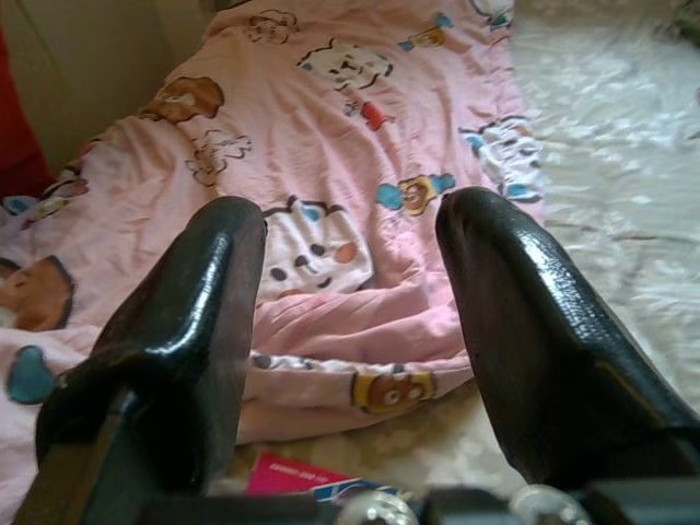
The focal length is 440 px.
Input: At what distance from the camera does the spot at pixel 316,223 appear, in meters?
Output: 0.57 meters
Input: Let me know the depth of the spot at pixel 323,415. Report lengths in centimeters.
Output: 38 centimeters
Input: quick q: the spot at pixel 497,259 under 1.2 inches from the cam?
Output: no
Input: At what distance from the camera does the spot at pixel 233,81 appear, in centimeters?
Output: 84 centimeters
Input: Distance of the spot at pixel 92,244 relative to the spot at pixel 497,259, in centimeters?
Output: 58 centimeters
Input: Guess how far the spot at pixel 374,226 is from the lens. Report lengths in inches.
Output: 21 inches
